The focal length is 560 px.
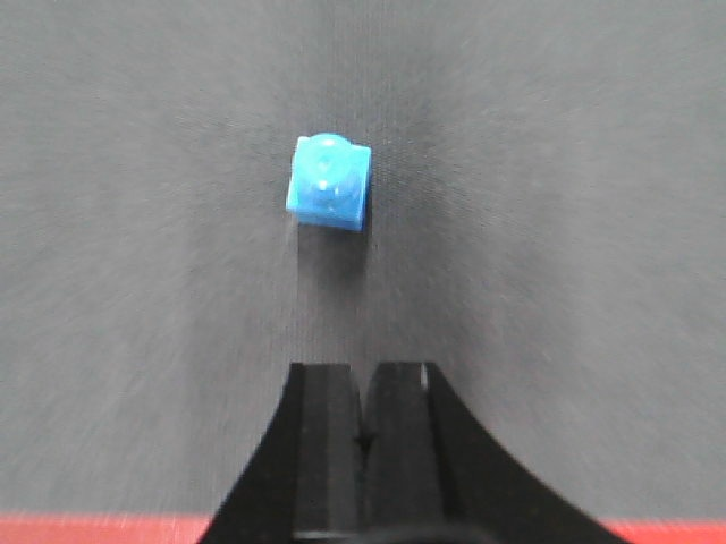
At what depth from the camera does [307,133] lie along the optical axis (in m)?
0.280

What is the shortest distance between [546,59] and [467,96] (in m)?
0.043

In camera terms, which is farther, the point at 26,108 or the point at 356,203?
the point at 26,108

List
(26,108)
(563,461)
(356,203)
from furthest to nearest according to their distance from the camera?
(26,108) > (563,461) > (356,203)

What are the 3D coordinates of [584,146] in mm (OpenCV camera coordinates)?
(109, -53, 276)

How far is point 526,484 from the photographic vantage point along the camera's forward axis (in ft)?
0.249

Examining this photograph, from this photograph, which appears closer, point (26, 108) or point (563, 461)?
point (563, 461)

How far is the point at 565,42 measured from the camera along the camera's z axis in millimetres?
283

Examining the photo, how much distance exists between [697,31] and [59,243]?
334 millimetres

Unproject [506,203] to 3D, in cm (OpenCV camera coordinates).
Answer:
(7.1, -2.5, 27.4)

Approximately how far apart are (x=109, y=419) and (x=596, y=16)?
309 millimetres

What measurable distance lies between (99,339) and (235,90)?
13.9 cm

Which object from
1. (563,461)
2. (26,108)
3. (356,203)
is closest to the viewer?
(356,203)

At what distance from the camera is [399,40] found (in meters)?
0.285

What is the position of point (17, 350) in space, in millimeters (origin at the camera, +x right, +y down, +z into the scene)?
(-164, 46, 270)

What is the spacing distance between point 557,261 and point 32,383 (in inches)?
10.11

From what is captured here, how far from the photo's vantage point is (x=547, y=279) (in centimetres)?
27.0

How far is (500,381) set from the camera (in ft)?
0.872

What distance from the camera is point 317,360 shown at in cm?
26.7

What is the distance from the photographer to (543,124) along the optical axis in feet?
0.911

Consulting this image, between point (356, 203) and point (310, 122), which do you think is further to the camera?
point (310, 122)

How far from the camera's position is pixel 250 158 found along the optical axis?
11.01 inches

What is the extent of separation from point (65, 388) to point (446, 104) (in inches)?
9.02
